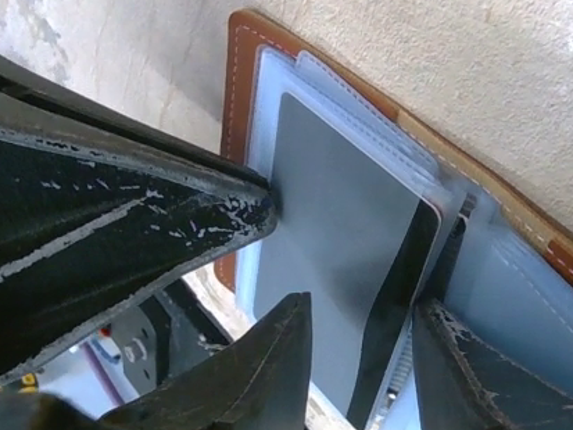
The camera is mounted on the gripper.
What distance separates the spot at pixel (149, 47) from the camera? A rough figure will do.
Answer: Approx. 21 centimetres.
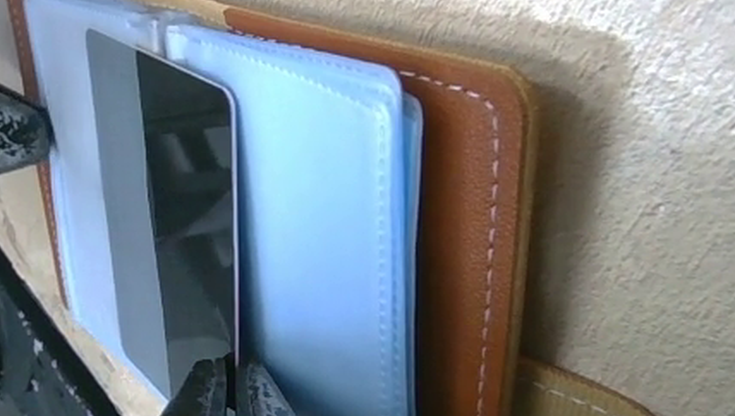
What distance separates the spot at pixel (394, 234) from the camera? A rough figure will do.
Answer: Approx. 10 centimetres.
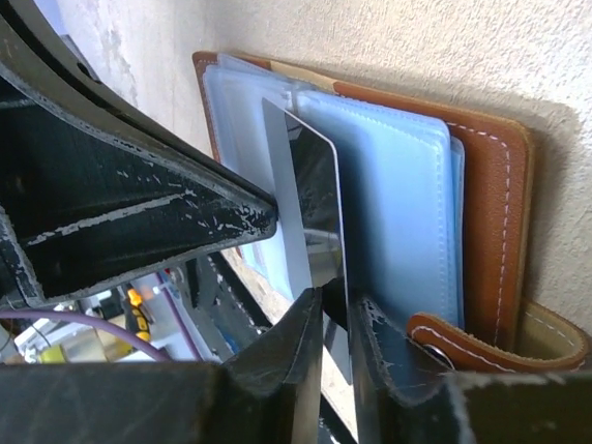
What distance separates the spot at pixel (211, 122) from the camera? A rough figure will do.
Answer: Approx. 21 centimetres.
